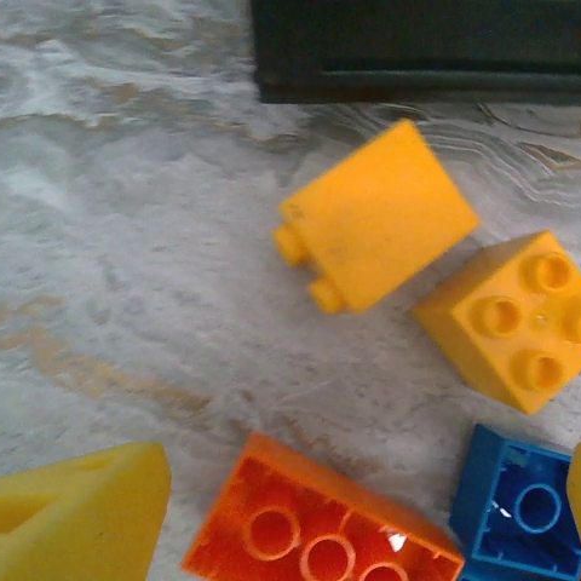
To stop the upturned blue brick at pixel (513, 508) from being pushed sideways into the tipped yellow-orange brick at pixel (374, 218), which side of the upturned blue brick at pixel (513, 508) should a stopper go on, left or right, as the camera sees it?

Left.

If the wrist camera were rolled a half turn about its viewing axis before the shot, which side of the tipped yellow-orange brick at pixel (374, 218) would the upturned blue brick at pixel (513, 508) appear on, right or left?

Left.

